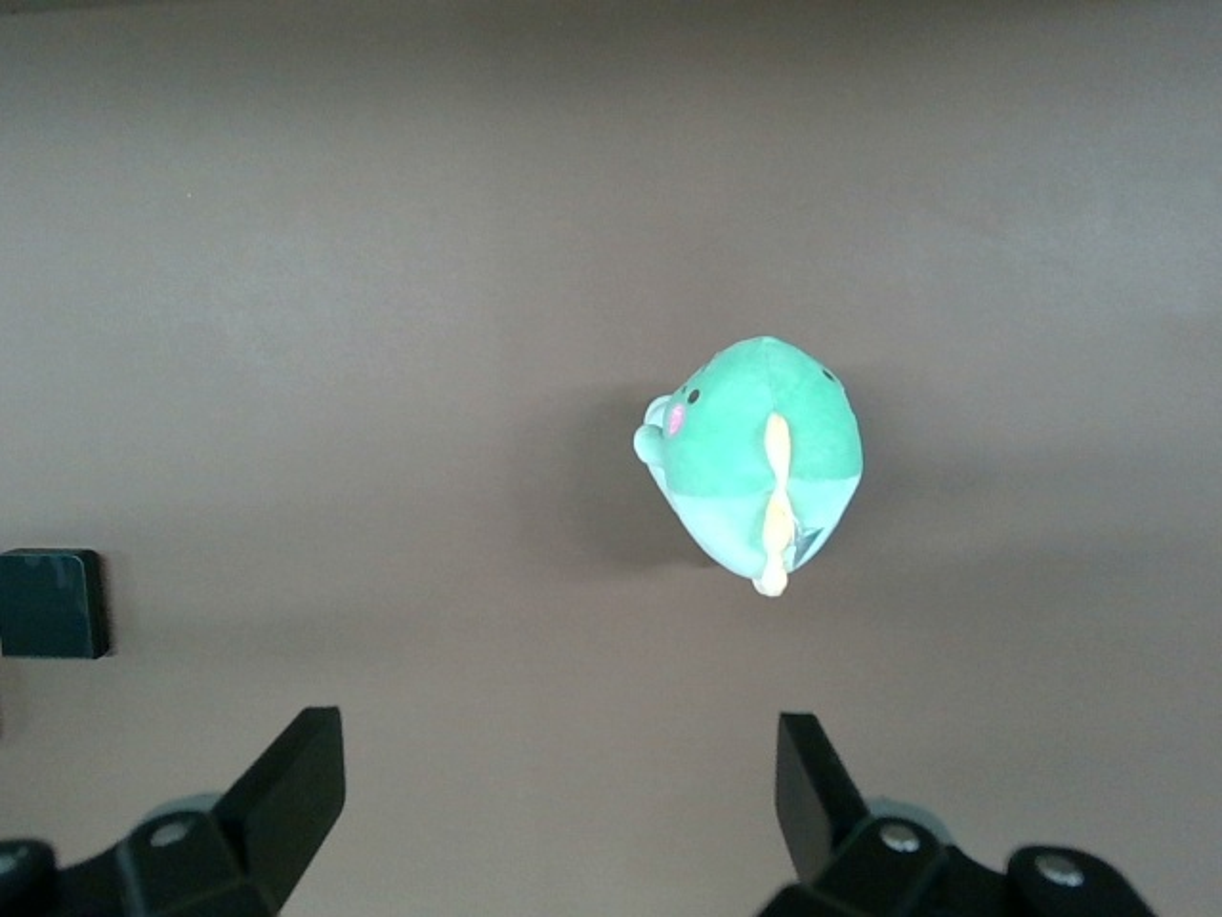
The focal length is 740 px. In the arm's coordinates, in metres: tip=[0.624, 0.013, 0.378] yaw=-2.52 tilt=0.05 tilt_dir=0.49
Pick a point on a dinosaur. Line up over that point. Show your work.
Dinosaur: at (760, 461)
Spot straight below the gripper: (621, 485)
Gap right in the picture ≈ 0.073 m
Gap up in the picture ≈ 0.037 m
Picture right, in the arm's axes = (cos(yaw), sin(yaw)) = (cos(-2.52), sin(-2.52)) = (-0.813, -0.582)
Picture up, in the arm's axes = (-sin(yaw), cos(yaw)) = (0.582, -0.813)
Move = gap right × picture right + gap up × picture up = 0.073 × (-0.813, -0.582) + 0.037 × (0.582, -0.813) = (-0.038, -0.073) m
Goal = tip + move = (0.624, 0.013) + (-0.038, -0.073) = (0.586, -0.060) m
Distance to move = √((-0.038)² + (-0.073)²) = 0.082 m
Lined up before moving (within 0.02 m)? 0.082 ≥ 0.02, so no
